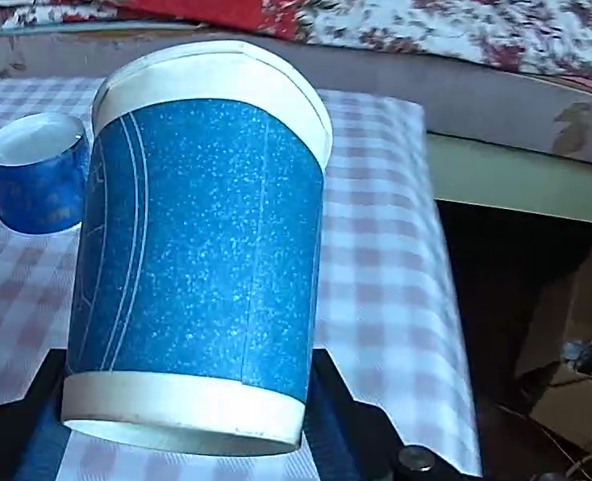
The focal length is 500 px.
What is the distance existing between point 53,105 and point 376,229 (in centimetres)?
31.7

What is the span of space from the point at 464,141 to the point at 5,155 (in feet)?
1.66

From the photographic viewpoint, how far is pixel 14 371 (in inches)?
8.34

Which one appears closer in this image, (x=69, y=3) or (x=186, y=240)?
(x=186, y=240)

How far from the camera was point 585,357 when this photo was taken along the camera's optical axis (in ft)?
2.44

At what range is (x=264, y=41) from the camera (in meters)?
0.49

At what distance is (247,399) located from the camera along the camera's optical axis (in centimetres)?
8.3

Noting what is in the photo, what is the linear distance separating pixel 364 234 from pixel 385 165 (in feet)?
0.28

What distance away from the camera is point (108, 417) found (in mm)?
79

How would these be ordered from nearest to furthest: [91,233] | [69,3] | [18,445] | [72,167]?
1. [18,445]
2. [91,233]
3. [72,167]
4. [69,3]

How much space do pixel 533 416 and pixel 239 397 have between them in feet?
2.48

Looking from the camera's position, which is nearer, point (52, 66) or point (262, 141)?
point (262, 141)

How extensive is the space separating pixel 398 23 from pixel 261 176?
1.511 feet

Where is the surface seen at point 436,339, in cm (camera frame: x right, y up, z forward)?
(7.8, -5.2, 25.8)

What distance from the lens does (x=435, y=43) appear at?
490 millimetres

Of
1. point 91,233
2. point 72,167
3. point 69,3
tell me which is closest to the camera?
point 91,233

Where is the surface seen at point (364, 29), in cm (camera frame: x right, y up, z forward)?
(8.0, 21.8, 48.6)

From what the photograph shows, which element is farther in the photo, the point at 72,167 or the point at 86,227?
the point at 72,167

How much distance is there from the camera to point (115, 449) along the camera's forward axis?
0.19m

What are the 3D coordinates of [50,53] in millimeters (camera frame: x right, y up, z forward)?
(-279, 223, 499)

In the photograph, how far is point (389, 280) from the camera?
0.930 ft

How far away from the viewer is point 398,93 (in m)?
0.53
